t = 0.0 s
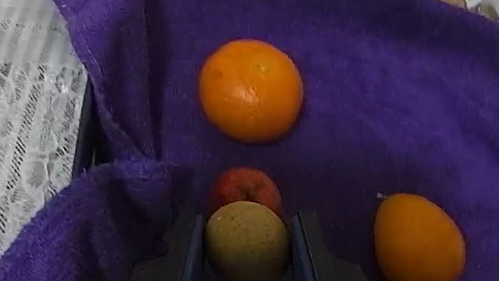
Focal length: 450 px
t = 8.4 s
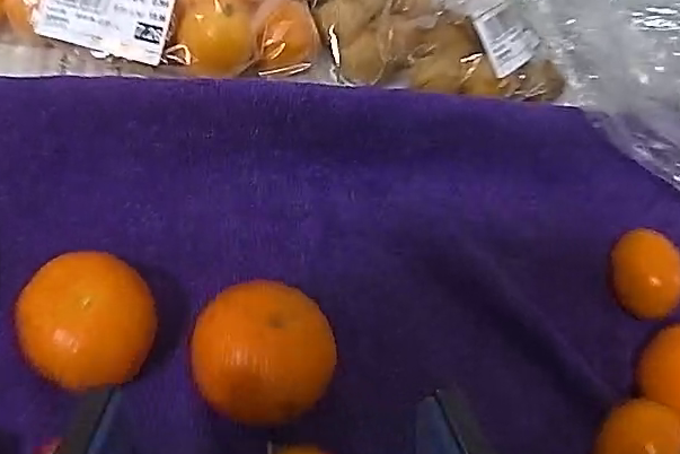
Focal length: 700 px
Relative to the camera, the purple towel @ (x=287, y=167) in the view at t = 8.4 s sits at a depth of 25.4 cm.
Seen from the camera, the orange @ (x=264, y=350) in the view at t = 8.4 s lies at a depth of 18.9 cm.
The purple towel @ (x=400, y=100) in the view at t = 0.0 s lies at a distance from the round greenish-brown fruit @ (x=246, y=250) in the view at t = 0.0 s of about 15.0 cm.
